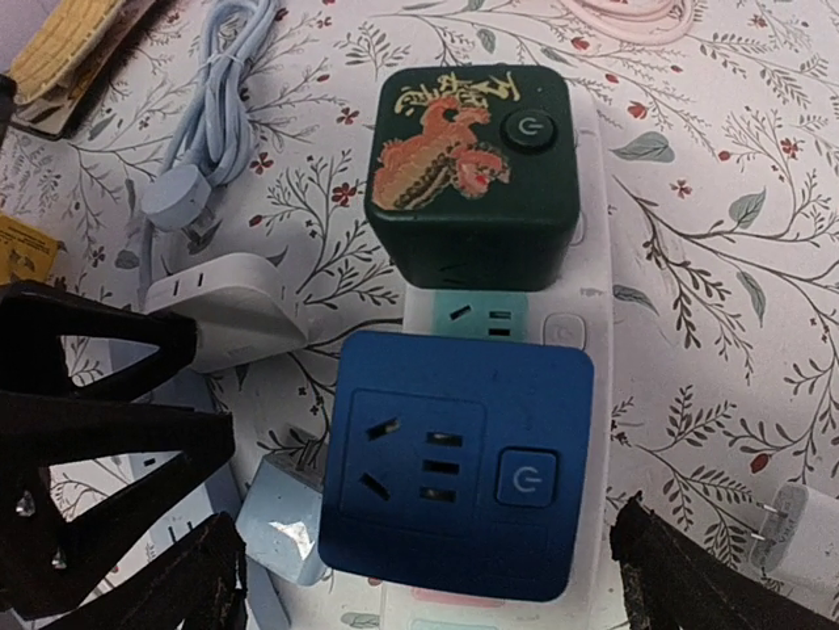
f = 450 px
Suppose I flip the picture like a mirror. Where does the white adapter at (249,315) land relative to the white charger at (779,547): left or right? Right.
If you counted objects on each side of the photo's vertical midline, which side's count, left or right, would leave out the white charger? Left.
